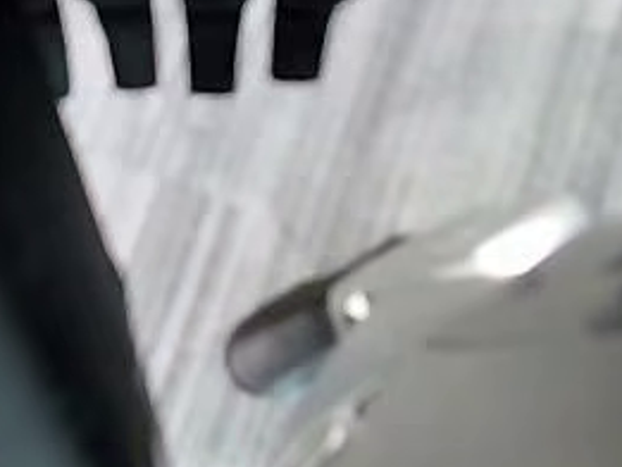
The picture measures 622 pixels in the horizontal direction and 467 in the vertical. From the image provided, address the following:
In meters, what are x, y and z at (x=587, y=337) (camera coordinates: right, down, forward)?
(0.040, 0.015, 0.118)

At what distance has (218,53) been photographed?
0.16 metres

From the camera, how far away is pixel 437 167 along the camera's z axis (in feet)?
2.05

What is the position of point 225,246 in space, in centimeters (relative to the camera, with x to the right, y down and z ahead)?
(-7.4, 1.1, 61.0)

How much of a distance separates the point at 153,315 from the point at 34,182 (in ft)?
1.87

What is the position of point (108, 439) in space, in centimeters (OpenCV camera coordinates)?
(-2.1, 2.1, 7.6)

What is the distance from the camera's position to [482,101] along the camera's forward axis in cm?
62.8

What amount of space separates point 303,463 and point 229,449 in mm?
484

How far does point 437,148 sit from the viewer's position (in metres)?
0.62

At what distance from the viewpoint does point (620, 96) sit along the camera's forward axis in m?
0.64

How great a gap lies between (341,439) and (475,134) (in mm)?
511

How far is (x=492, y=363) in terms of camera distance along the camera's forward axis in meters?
0.13

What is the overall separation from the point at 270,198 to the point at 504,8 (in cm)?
25.9

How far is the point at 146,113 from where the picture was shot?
1.970 ft

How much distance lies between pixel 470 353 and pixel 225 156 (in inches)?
19.25

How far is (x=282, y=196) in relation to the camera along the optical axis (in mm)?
613

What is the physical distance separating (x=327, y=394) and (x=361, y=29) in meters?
0.48

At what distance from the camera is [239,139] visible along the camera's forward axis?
1.996ft
